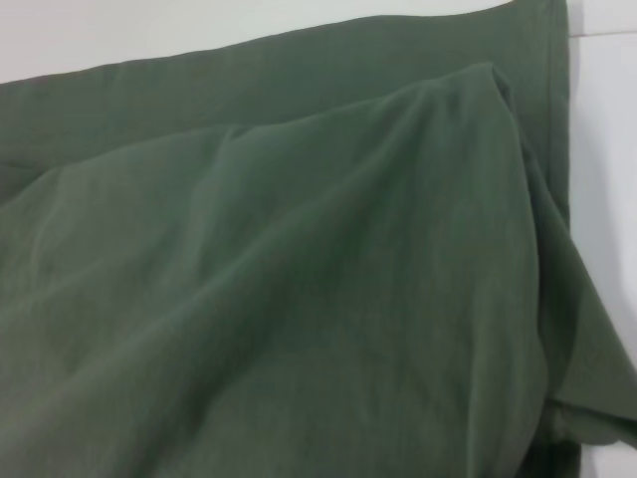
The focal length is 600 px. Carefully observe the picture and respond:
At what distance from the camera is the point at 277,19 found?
377 millimetres

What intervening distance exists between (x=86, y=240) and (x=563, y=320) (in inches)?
9.30

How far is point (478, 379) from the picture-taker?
0.214 m

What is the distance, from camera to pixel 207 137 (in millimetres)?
329

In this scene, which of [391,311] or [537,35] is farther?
[537,35]

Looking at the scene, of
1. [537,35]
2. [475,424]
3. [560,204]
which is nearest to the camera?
[475,424]

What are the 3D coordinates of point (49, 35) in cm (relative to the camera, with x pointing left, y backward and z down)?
(20.7, -45.8, -15.5)

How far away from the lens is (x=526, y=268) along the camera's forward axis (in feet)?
0.741

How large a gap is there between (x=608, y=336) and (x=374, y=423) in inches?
3.43

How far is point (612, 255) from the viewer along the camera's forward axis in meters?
0.231

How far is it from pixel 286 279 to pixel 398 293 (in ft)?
0.157

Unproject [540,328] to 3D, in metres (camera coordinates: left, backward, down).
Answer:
(-0.079, -0.221, 0.032)

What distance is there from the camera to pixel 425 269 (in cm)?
24.3

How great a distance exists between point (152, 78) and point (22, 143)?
3.78 inches

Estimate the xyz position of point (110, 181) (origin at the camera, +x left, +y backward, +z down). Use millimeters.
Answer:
(118, -334, -32)

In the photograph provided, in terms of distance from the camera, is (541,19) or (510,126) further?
(541,19)

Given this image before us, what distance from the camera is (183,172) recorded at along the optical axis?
32.2cm

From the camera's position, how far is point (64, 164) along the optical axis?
368 mm

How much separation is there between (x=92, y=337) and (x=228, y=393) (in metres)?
0.084

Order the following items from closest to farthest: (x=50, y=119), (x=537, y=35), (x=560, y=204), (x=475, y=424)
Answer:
(x=475, y=424)
(x=560, y=204)
(x=537, y=35)
(x=50, y=119)

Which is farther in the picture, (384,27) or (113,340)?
(384,27)

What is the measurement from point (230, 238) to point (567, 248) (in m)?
0.145

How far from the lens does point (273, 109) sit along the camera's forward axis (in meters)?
0.333
